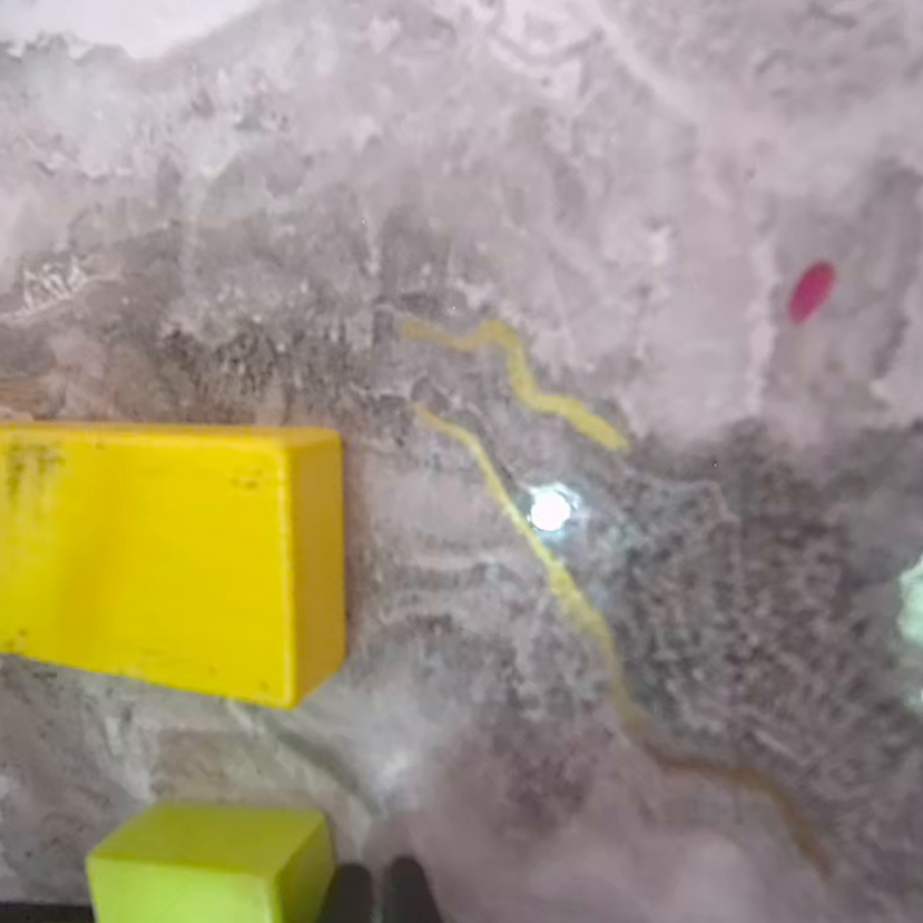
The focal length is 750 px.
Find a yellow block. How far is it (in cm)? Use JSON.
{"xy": [113, 546], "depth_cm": 9.1}
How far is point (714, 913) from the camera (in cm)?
8.2
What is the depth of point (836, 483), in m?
0.07
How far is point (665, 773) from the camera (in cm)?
8.3
